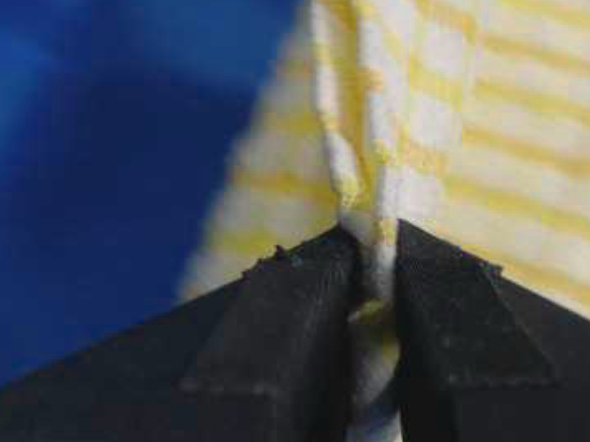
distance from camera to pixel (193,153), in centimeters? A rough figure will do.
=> Approximately 24 centimeters.
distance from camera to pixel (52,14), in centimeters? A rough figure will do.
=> Approximately 26 centimeters.
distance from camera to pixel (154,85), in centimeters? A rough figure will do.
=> Approximately 25 centimeters.
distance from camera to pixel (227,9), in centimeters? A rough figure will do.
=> Approximately 26 centimeters.
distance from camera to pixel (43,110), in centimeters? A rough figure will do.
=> Approximately 25 centimeters.
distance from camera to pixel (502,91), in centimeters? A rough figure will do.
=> Approximately 25 centimeters.
